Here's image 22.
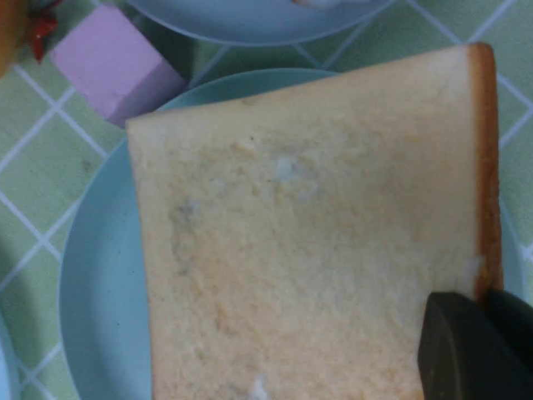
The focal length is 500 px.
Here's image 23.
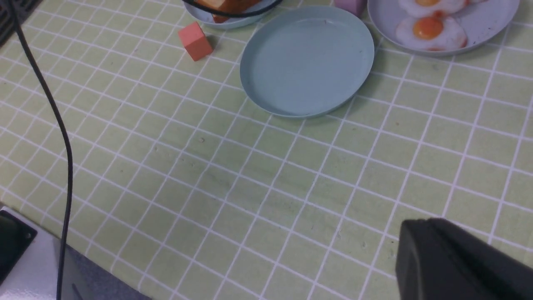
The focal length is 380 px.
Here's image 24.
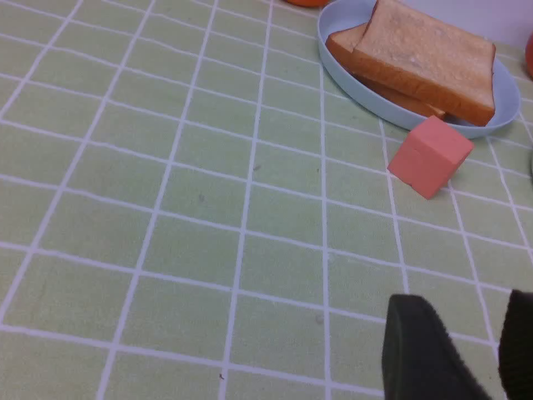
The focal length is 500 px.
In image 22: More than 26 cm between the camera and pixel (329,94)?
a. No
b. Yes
a.
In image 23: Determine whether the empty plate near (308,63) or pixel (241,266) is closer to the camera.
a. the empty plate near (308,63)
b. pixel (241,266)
b.
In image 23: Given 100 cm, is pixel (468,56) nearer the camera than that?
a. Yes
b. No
a.
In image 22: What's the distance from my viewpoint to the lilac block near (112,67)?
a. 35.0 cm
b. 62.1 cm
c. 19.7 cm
c.
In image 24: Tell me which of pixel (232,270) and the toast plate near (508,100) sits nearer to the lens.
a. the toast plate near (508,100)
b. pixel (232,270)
b.
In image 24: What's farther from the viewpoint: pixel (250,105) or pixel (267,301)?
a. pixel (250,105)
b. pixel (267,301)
a.
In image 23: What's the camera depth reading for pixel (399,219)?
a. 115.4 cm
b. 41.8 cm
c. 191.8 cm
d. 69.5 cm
b.
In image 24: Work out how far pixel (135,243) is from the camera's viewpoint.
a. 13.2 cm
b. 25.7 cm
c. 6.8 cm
b.
